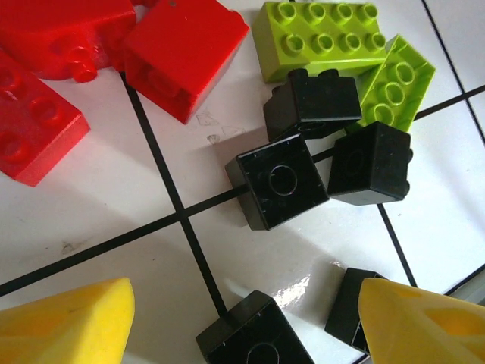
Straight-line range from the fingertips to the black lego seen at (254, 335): 26 mm.
